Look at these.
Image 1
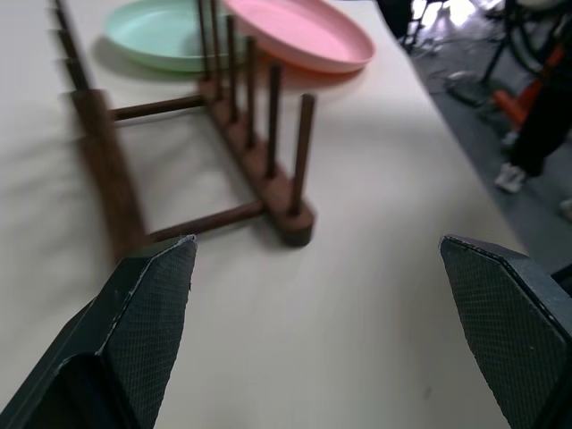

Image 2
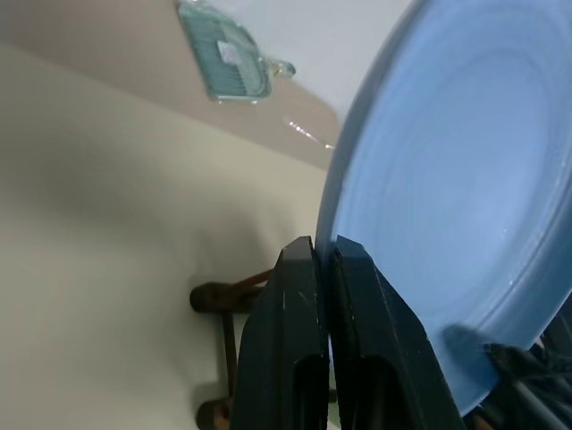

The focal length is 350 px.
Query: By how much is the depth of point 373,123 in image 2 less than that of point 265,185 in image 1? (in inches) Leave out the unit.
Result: 6.2
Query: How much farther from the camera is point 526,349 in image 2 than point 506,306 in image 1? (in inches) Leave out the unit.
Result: 5.3
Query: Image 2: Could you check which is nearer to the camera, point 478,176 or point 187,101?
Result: point 478,176
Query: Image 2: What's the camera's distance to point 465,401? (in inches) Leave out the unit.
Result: 6.7
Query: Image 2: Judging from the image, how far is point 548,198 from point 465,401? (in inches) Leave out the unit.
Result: 4.5
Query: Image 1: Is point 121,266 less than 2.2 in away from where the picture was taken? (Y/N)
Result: N.
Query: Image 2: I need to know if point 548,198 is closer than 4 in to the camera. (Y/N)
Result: N.
